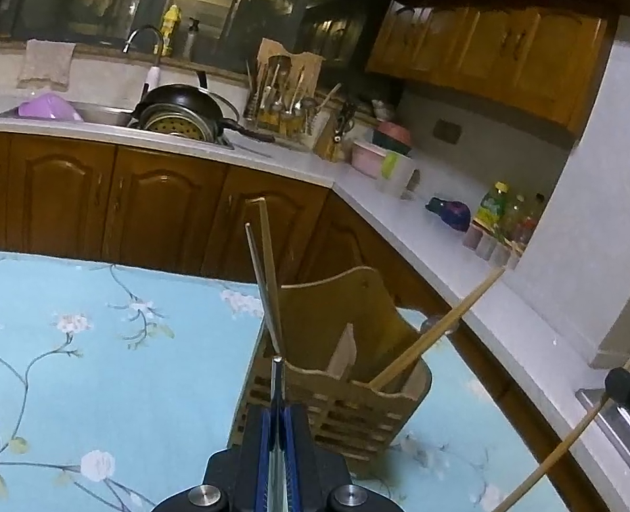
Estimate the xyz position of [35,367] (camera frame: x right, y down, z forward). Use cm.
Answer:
(-29.2, 11.1, 34.6)

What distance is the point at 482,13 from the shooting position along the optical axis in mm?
1219

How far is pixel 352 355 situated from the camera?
349 mm

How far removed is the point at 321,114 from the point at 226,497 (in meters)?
1.869

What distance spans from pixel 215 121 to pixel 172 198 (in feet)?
1.033

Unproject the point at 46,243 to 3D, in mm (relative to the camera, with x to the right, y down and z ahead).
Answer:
(-896, -67, 1168)

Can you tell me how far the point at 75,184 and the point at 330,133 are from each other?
1114 mm

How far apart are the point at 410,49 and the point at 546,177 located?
2.768 ft

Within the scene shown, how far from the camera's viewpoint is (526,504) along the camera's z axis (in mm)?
356

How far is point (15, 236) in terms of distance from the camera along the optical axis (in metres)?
1.116

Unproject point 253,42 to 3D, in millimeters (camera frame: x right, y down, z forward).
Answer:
(-266, -1033, 1762)

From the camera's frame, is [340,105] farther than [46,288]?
Yes

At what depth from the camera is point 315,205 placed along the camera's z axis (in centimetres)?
142.3

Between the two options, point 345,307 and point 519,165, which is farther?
point 519,165

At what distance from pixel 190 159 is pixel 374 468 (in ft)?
3.578

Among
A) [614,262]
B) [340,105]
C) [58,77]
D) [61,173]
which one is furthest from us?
[340,105]

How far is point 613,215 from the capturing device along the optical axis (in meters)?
0.791

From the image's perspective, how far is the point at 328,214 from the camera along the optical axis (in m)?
1.393

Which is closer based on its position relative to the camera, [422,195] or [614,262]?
[614,262]

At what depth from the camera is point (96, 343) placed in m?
0.414

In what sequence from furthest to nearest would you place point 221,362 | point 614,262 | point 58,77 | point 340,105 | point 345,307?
point 340,105 > point 58,77 > point 614,262 > point 221,362 > point 345,307

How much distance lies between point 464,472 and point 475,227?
1058mm

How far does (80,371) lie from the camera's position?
37.0 centimetres
